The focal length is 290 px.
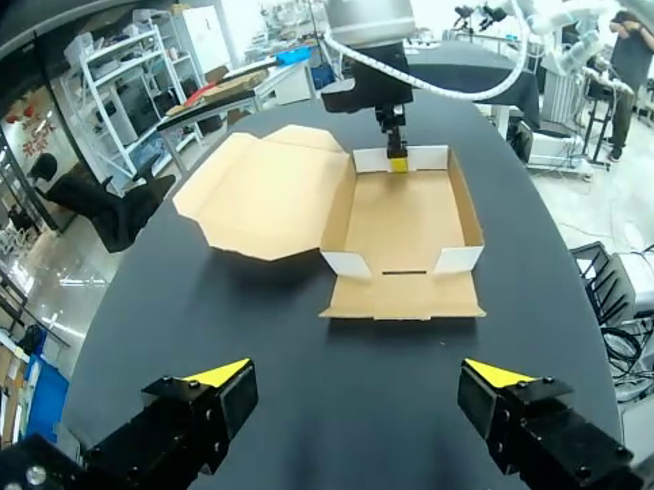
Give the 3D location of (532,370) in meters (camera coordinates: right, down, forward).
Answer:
(0.174, 0.105, 0.179)

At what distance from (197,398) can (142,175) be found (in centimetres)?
163.1

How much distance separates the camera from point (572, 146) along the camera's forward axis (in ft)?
3.955

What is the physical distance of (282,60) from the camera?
5.502ft

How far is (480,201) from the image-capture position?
33.6 centimetres

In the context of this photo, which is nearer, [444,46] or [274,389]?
[274,389]

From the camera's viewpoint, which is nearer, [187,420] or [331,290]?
[187,420]

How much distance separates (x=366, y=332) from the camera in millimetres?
250

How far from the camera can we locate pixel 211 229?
269mm

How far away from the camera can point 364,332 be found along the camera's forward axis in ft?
0.821

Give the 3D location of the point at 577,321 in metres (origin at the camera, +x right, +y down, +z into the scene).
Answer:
(0.242, 0.070, 0.191)

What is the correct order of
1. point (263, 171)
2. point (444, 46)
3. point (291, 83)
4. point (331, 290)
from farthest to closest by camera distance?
point (291, 83)
point (444, 46)
point (263, 171)
point (331, 290)

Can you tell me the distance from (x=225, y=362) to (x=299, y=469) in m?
0.130

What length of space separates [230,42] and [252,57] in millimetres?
454

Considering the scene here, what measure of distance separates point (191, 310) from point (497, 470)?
0.359 m

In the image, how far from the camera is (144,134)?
236.8 cm

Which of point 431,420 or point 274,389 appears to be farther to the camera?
point 274,389

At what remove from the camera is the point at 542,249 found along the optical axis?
0.260 metres

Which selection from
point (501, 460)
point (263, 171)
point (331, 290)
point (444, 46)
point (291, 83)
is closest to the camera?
point (501, 460)

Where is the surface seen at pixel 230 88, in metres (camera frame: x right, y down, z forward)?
(-0.517, -0.820, 1.274)

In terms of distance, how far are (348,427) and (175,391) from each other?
171mm

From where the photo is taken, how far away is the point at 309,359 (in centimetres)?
24.4

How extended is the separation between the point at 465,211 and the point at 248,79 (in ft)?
4.638
